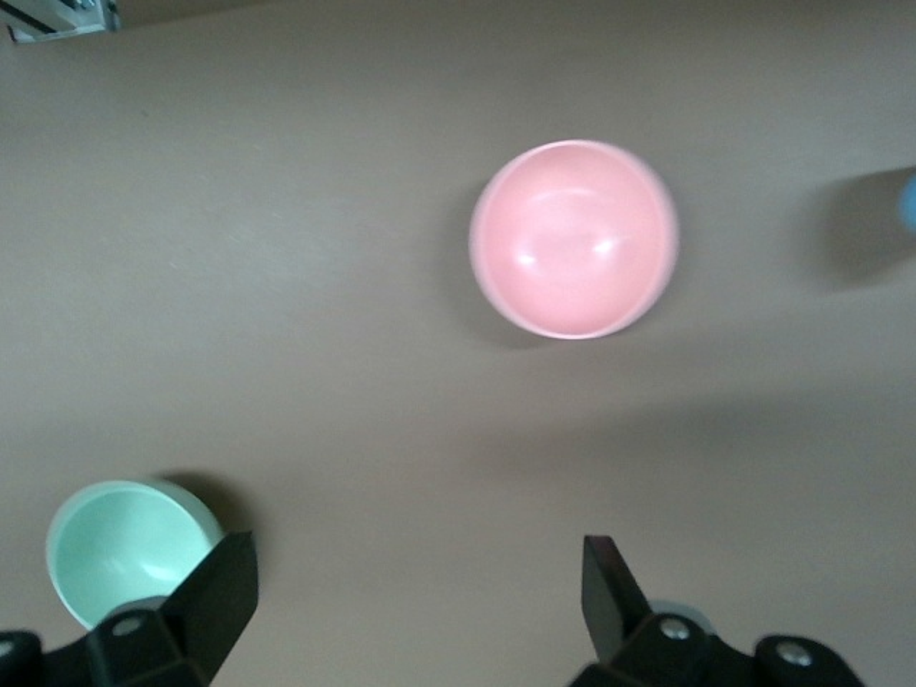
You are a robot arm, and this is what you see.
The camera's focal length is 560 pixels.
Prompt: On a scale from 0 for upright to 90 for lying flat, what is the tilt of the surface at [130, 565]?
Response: 68°

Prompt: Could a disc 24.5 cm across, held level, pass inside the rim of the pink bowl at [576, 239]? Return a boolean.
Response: false

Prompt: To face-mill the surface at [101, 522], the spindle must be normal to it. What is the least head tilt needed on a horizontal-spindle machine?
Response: 48°

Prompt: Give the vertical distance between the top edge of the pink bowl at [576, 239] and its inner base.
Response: 3.8 cm

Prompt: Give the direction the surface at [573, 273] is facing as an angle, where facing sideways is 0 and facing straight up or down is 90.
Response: 82°

